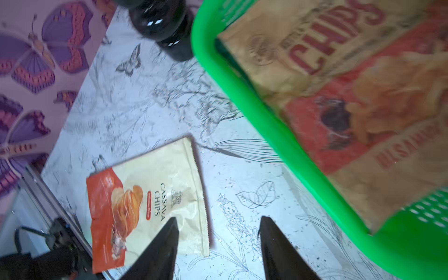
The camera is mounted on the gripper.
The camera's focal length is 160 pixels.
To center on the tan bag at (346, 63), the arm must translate right.
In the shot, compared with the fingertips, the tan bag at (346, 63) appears higher.
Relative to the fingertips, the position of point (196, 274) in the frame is lower.
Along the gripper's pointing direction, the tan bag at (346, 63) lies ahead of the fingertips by 136 millimeters.
